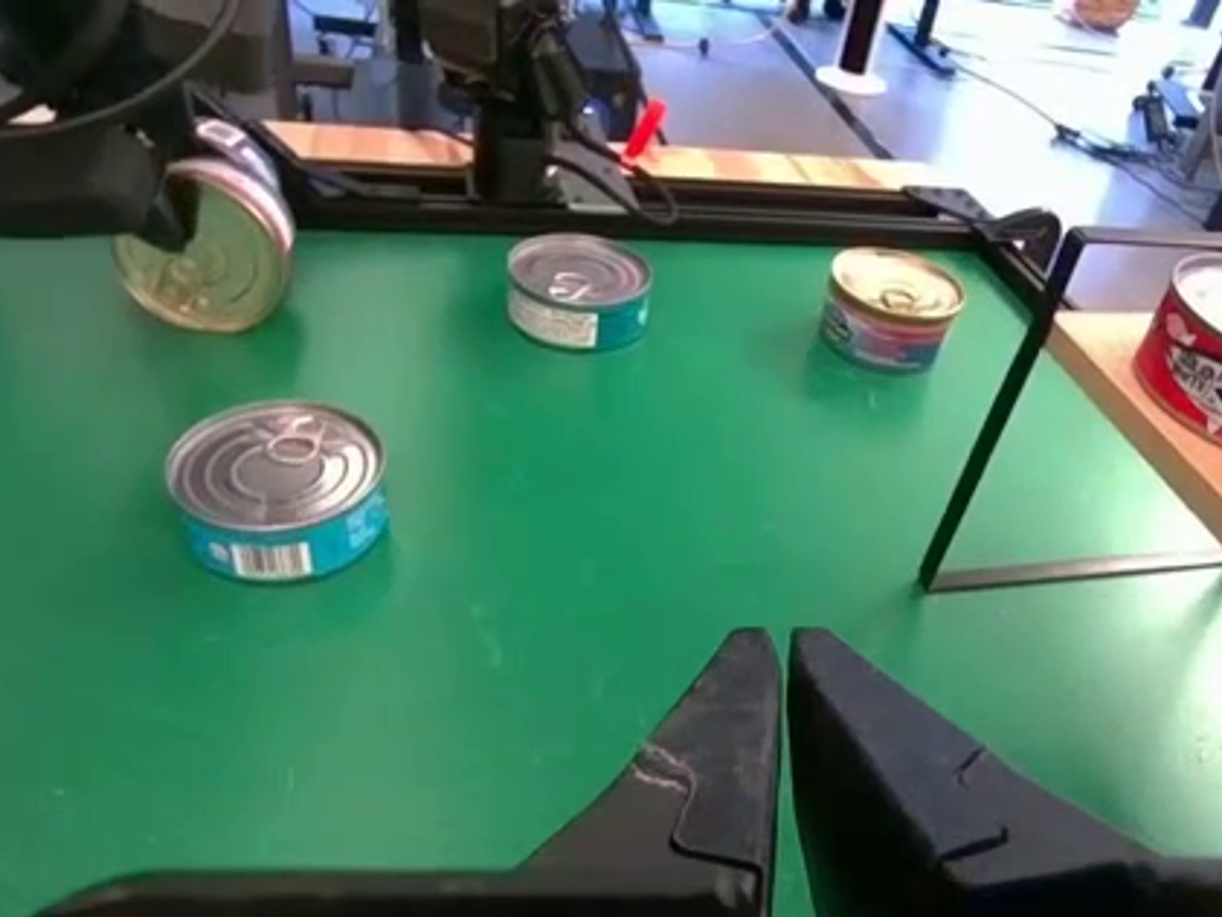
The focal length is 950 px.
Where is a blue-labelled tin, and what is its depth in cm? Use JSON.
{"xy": [576, 274], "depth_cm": 55.7}
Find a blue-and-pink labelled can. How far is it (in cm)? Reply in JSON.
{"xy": [898, 294], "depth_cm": 57.8}
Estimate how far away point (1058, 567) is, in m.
0.47
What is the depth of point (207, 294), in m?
0.50
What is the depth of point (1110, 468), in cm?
55.1
